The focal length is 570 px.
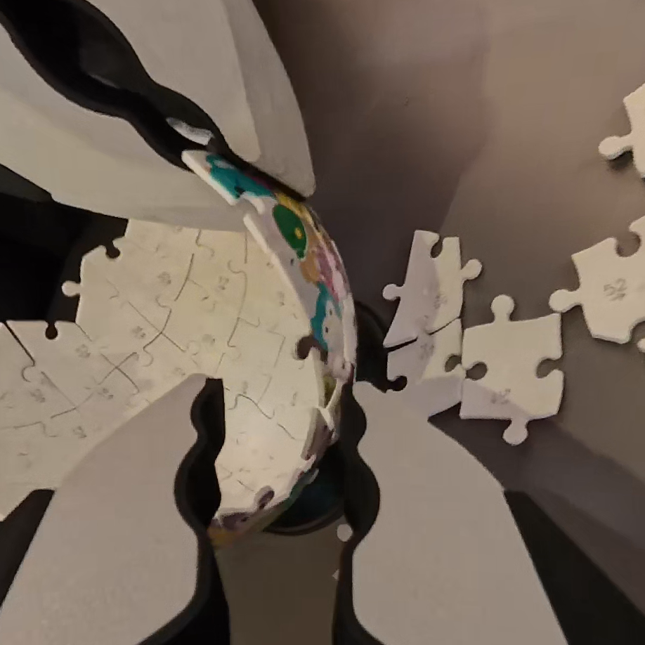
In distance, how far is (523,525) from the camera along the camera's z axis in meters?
0.084

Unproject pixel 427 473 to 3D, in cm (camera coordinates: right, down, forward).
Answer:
(1.8, 2.7, 9.5)

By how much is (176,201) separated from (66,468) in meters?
0.114

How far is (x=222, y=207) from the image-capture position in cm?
13.7

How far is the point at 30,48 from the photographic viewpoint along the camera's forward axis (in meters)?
0.119

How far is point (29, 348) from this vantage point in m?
0.205

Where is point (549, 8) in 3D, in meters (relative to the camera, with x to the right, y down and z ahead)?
(0.067, -0.090, 0.199)

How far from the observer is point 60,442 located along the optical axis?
196 millimetres

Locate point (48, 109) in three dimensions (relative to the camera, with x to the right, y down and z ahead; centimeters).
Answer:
(-5.7, -4.1, 12.3)

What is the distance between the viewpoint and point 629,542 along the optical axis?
119 millimetres

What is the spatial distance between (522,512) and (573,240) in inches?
3.70

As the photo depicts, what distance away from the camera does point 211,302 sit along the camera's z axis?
227 mm

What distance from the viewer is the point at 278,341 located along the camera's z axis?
0.718 feet

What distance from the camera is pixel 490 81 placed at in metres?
0.206
